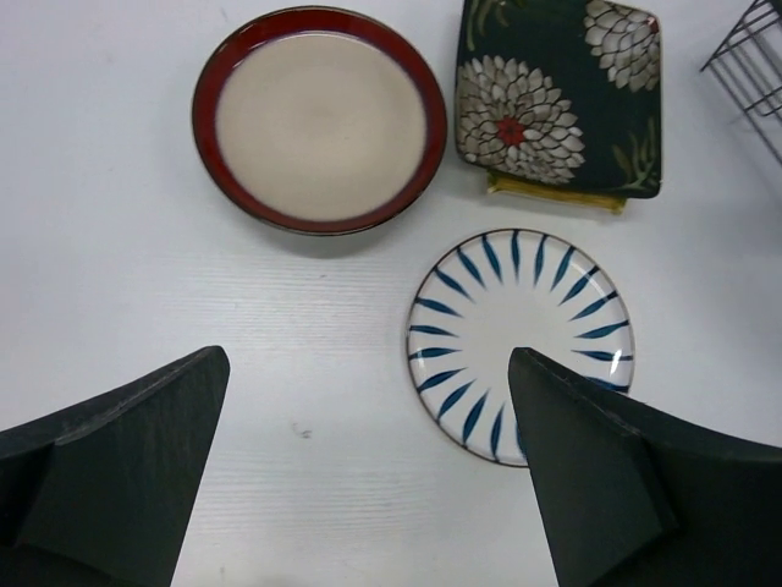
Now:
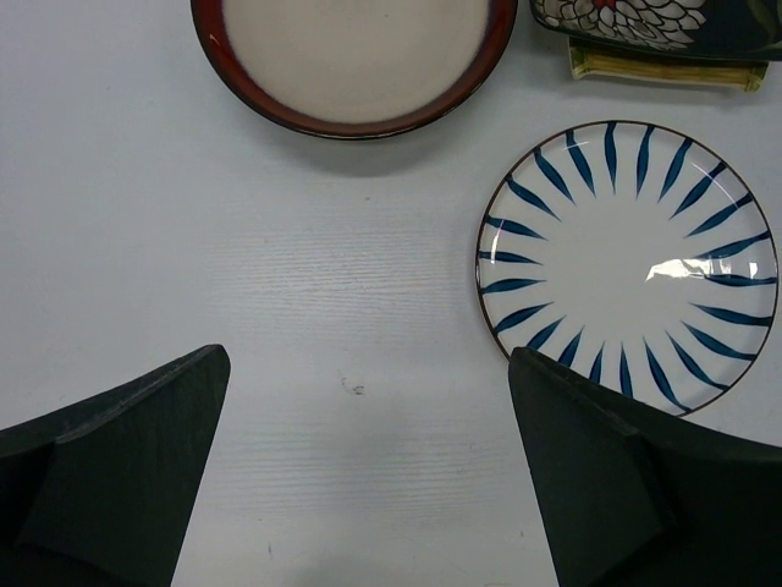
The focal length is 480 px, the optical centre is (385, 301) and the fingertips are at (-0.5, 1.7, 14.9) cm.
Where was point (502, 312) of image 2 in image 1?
[426, 374]
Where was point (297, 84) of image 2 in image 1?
[272, 187]
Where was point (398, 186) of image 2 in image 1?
[349, 269]
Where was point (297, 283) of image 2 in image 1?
[260, 342]
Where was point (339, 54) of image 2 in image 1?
[307, 163]
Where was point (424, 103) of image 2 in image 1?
[372, 209]
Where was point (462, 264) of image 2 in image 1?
[396, 334]
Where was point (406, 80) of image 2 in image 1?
[359, 188]
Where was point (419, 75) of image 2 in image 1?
[370, 185]
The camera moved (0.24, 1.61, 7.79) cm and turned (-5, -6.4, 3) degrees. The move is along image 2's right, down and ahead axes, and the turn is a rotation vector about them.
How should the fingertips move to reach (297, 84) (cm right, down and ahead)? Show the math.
Match in image 1: (272, 187)
Lens distortion: small
Without the rotation = (272, 187) rotated by (5, 6.4, -3) degrees = (318, 149)
Disparity in y = 149 − 84 = 65 px
Pixels from centre = 149 − 301 = -152 px
Depth = (focal length × move down − pixels from centre × move ahead) / disparity = (480 × 1.61 − (-152) × 7.79) / 65 = (772.8 − (-1184.08)) / 65 = 1956.88 / 65 = 30.1 cm
Right of the camera = (x − centre x) × depth / focal length = (297 − 385) × 30.1 / 480 = -5.5 cm
Down from the camera = (y − centre y) × depth / focal length = (84 − 301) × 30.1 / 480 = -13.6 cm
From the fingertips = (right, down, depth) − fingertips = (-5.5, -13.6, 30.1) − (-0.5, 1.7, 14.9) = (-5.0, -15.3, 15.2) cm
If I closed now, would that point be between the fingertips? no
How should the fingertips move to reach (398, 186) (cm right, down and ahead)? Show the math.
Match in image 1: (349, 269)
Lens distortion: small
Without the rotation = (349, 269) rotated by (5, 6.4, -3) degrees = (400, 227)
Disparity in y = 227 − 186 = 41 px
Pixels from centre = 227 − 301 = -74 px
Depth = (focal length × move down − pixels from centre × move ahead) / disparity = (480 × 1.61 − (-74) × 7.79) / 41 = (772.8 − (-576.46)) / 41 = 1349.26 / 41 = 32.9 cm
Right of the camera = (x − centre x) × depth / focal length = (398 − 385) × 32.9 / 480 = 0.9 cm
Down from the camera = (y − centre y) × depth / focal length = (186 − 301) × 32.9 / 480 = -7.9 cm
From the fingertips = (right, down, depth) − fingertips = (0.9, -7.9, 32.9) − (-0.5, 1.7, 14.9) = (1.4, -9.6, 18.0) cm
If I closed now, would that point be between the fingertips? no
